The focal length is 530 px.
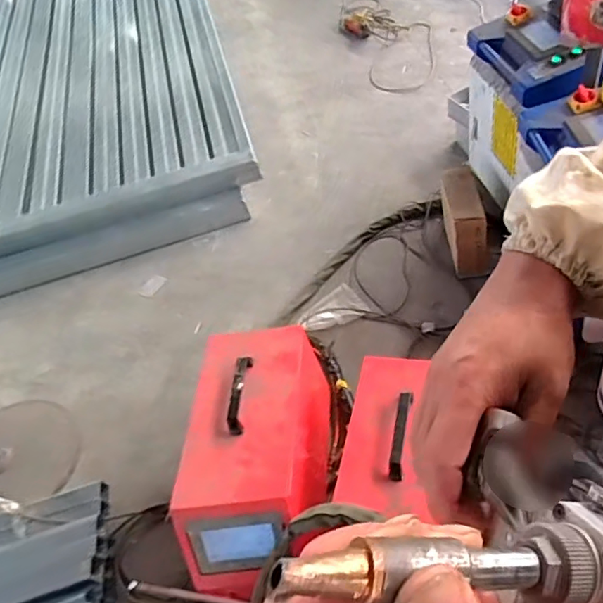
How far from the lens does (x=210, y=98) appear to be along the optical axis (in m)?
2.673

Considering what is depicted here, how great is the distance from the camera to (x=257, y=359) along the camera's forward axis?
138.7cm

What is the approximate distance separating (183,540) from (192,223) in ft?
4.445

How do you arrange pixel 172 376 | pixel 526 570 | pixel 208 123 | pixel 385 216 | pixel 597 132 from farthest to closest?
pixel 208 123 → pixel 385 216 → pixel 172 376 → pixel 597 132 → pixel 526 570

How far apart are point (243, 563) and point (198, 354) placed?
2.799 ft

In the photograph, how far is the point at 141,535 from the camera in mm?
1592

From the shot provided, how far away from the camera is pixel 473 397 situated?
0.267m

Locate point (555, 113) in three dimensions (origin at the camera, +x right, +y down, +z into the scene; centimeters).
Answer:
(63.8, -47.7, 121.1)

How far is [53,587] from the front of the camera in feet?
4.754

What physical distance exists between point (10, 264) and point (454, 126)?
1901 millimetres

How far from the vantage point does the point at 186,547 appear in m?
1.273

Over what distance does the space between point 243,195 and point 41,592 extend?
1459 millimetres

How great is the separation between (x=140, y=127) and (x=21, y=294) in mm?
879

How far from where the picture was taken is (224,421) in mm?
1305

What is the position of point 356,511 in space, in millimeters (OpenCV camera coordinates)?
(118, 407, 1059)

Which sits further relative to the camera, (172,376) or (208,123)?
(208,123)

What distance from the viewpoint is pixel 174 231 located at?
2338 millimetres

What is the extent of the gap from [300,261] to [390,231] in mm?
379

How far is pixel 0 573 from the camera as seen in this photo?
5.004ft

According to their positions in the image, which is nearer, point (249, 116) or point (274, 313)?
point (274, 313)

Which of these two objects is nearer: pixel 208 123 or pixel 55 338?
pixel 55 338

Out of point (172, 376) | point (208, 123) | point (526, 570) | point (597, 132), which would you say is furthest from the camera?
point (208, 123)

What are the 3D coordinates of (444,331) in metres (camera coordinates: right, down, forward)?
(0.484, 0.096, 1.715)
